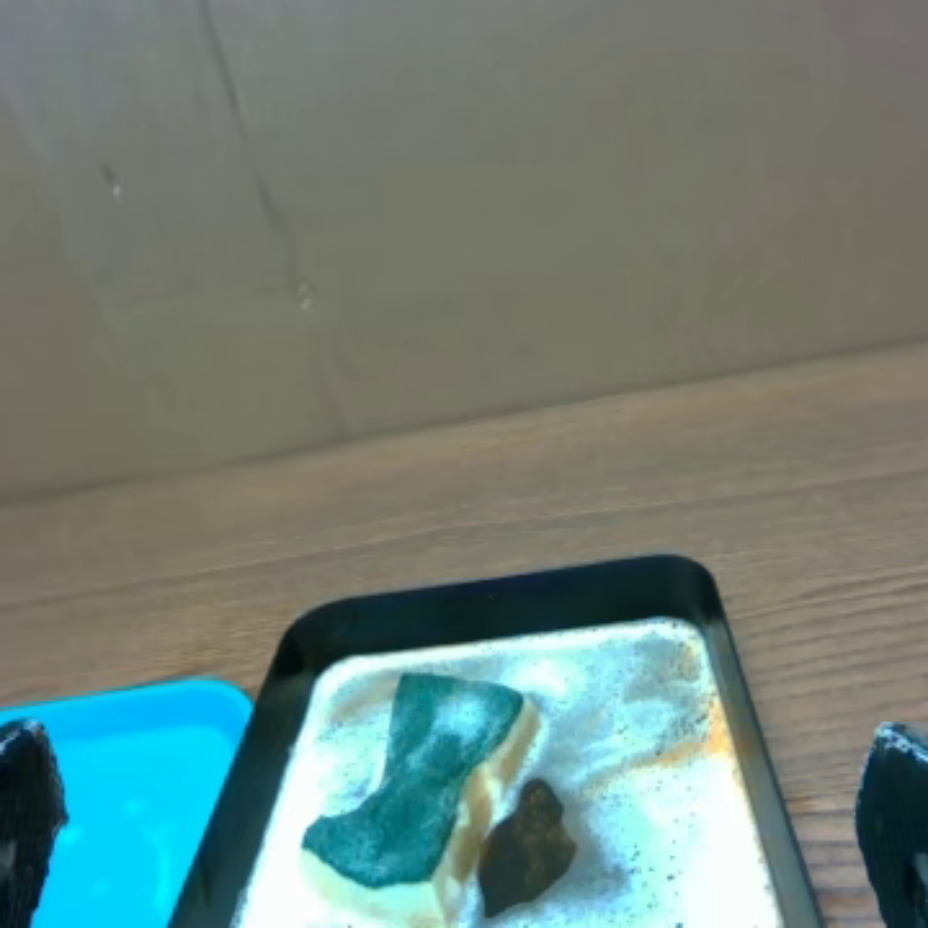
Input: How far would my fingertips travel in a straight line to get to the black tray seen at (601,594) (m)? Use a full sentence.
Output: The Euclidean distance from the gripper fingertips to the black tray is 0.280 m.
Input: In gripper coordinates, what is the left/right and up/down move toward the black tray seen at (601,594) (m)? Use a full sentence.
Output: The alignment correction needed for the black tray seen at (601,594) in the gripper's own frame is 0.063 m to the right and 0.134 m down.
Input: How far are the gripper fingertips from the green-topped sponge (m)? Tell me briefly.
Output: Distance from the fingertips to the green-topped sponge: 0.192 m.
